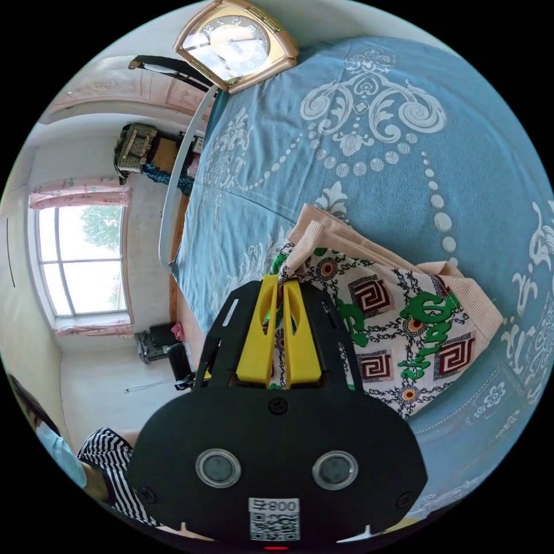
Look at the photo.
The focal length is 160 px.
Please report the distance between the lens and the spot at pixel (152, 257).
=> 2.50 m
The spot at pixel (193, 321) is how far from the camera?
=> 2.65 m
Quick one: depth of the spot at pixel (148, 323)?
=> 3.00 m
